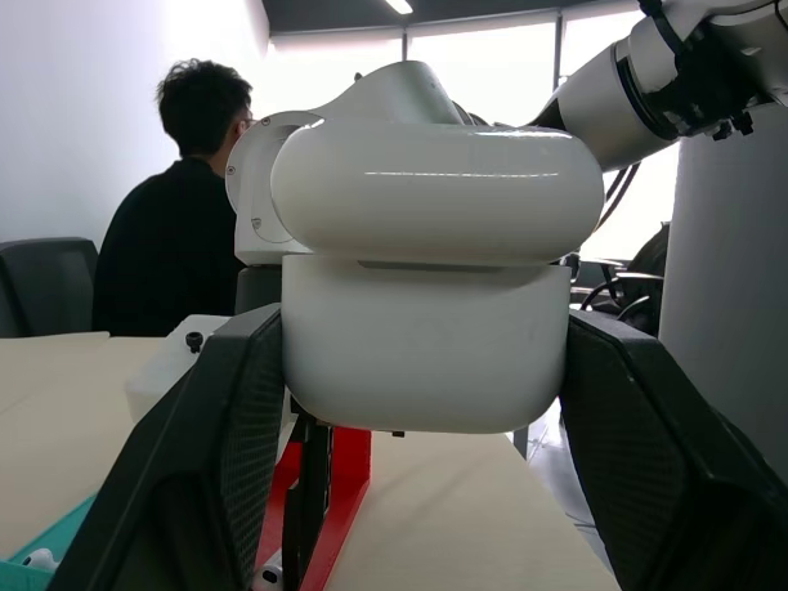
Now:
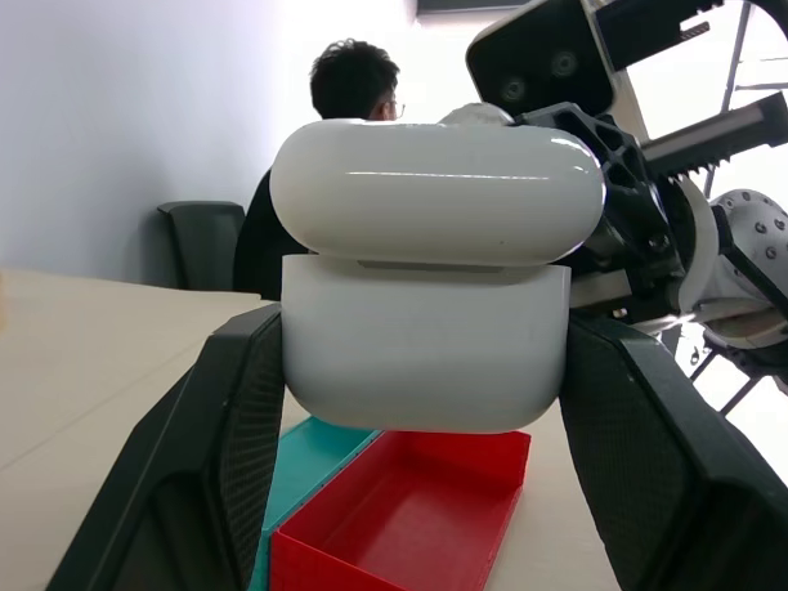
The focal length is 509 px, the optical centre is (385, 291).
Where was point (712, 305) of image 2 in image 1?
hidden
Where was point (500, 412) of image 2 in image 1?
on the gripper
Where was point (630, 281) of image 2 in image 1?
hidden
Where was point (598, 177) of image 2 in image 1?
on the gripper
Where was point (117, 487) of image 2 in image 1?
on the gripper
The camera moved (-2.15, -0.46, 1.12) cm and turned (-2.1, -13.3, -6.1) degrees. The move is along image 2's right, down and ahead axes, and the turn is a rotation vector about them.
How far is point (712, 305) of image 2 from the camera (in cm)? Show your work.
In image 1: hidden, so can't triangulate
Depth: about 23.4 cm
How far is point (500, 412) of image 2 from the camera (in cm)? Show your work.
In image 1: it moves with the camera, so can't triangulate
Depth: about 8.6 cm
